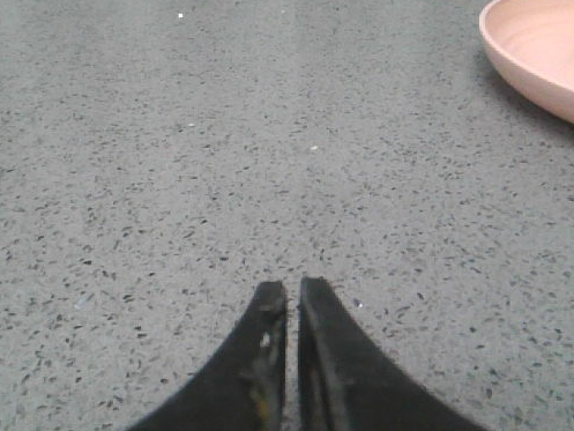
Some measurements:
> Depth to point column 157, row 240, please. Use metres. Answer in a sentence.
The estimated depth of point column 157, row 240 from the camera is 0.206 m.
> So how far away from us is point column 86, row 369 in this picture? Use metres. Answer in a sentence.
Point column 86, row 369 sits 0.162 m from the camera.
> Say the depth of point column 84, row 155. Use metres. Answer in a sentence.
Point column 84, row 155 has a depth from the camera of 0.253 m.
